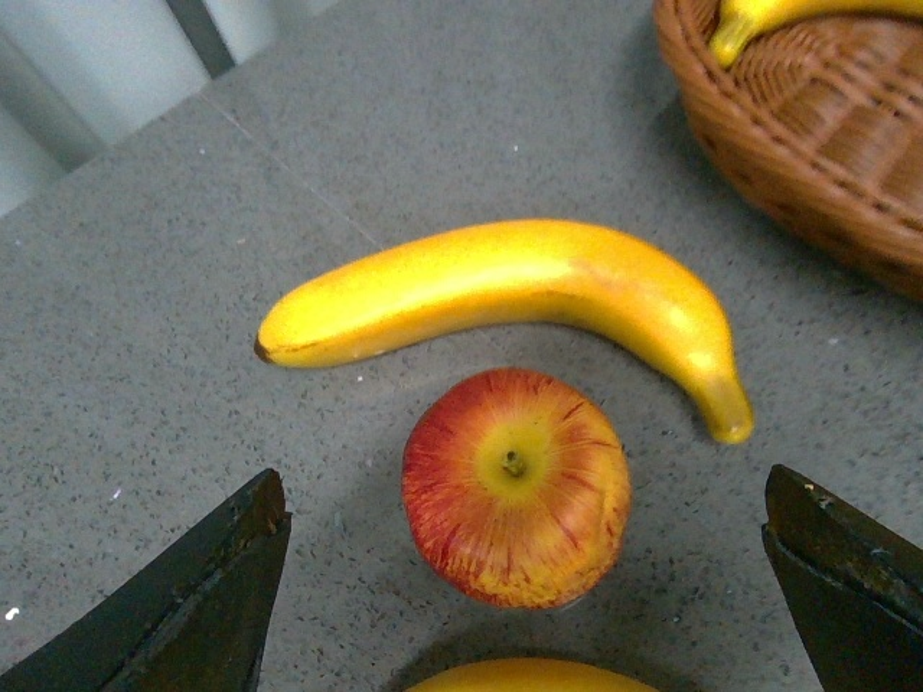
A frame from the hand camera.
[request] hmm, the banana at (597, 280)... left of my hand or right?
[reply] right
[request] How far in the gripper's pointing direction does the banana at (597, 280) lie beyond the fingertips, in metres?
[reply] 0.12 m
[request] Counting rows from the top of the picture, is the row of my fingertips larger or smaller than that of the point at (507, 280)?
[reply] larger
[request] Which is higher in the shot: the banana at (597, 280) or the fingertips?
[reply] the banana at (597, 280)
